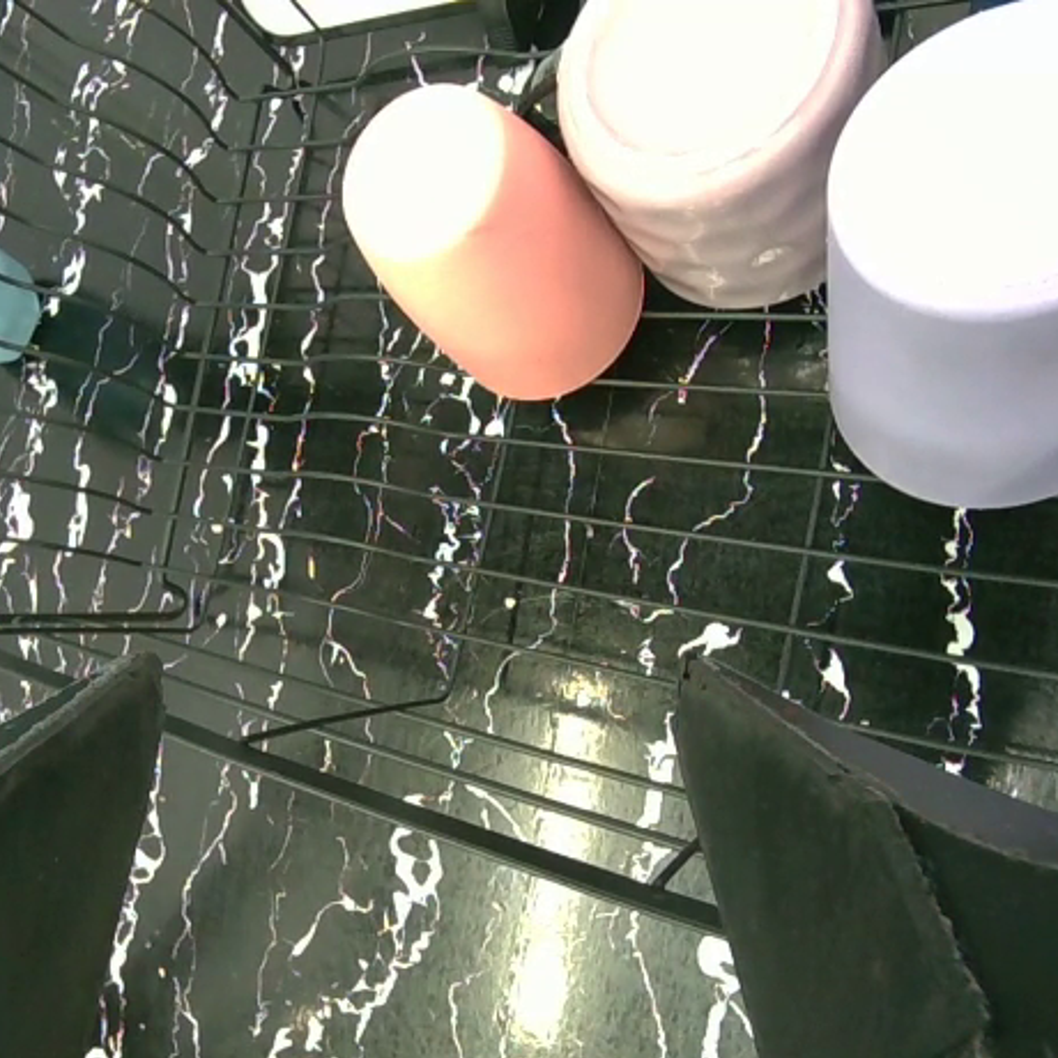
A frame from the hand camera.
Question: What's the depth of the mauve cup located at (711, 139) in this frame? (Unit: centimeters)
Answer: 23.3 centimeters

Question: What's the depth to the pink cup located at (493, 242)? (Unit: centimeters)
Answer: 25.1 centimeters

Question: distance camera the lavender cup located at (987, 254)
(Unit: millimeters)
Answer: 160 millimeters

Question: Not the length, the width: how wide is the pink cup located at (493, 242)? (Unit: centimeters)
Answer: 6.4 centimeters

